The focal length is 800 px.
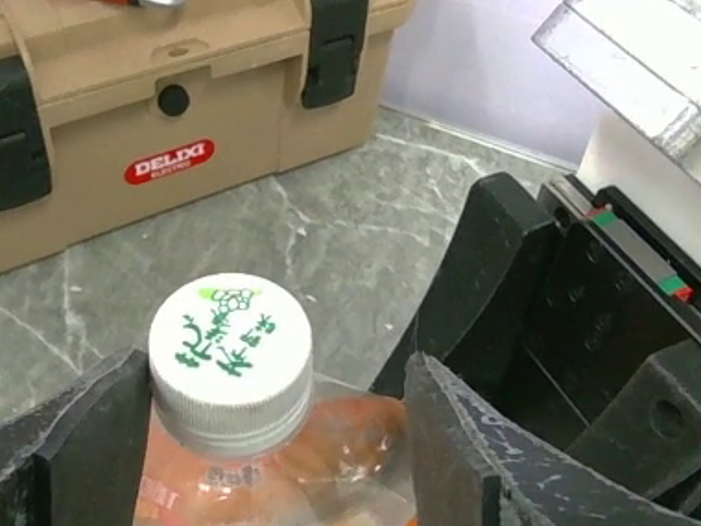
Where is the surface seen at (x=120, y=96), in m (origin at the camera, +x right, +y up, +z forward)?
(-0.157, 0.113, 0.538)

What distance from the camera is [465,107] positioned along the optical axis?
2.788ft

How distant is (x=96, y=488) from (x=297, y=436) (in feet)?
0.19

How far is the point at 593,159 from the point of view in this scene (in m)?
0.20

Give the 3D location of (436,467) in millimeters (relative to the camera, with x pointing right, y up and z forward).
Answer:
(12, -29, 112)

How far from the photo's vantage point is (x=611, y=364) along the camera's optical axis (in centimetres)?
19.4

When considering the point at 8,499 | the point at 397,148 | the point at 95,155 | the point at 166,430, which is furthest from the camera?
the point at 397,148

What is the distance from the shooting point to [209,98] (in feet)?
1.98

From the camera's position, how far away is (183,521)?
153mm

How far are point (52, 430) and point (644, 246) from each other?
14.0 cm

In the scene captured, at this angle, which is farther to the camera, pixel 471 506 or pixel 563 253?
pixel 563 253

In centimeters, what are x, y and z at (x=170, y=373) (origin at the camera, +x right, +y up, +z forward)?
(-3.1, -1.9, 13.4)

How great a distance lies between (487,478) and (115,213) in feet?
1.97

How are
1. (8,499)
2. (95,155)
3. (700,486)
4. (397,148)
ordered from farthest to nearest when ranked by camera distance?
(397,148)
(95,155)
(700,486)
(8,499)

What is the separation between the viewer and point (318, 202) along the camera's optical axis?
2.363 feet

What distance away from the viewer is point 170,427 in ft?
0.46

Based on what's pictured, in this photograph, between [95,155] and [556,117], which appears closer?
[95,155]

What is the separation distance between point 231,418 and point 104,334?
495 mm

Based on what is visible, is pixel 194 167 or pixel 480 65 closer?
pixel 194 167

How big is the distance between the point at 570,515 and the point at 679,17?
10.4cm

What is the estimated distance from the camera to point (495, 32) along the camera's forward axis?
779mm

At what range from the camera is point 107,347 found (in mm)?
592

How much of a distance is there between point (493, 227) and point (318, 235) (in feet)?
1.64
